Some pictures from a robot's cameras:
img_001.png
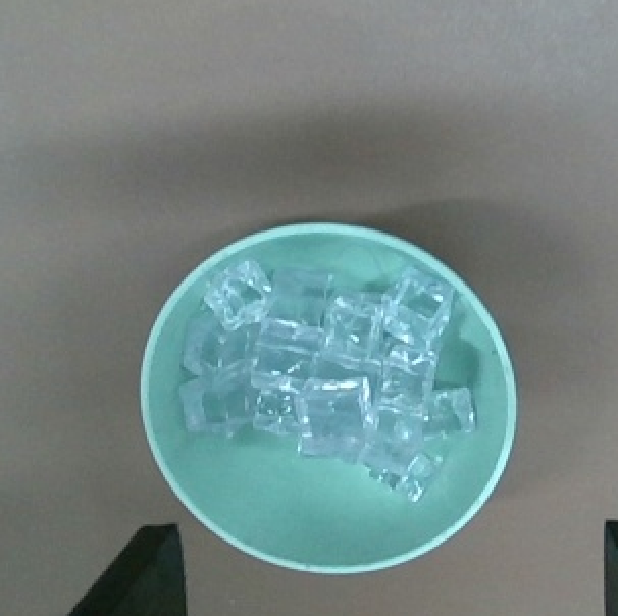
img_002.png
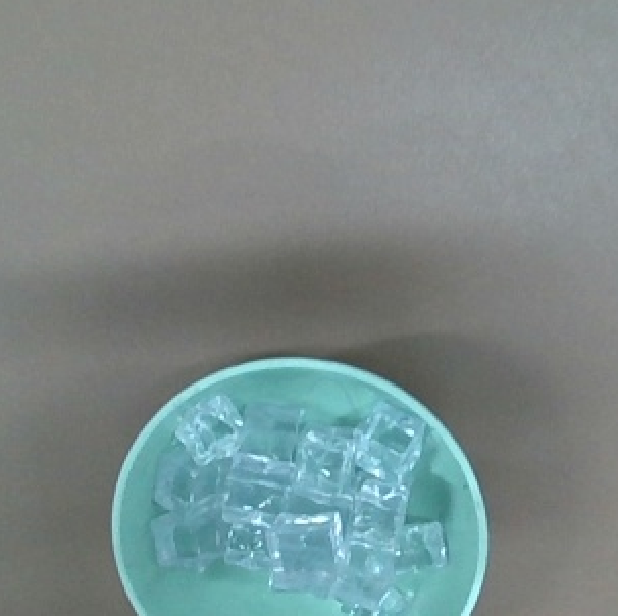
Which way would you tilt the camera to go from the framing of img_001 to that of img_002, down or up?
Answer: up
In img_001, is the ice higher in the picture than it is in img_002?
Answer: yes
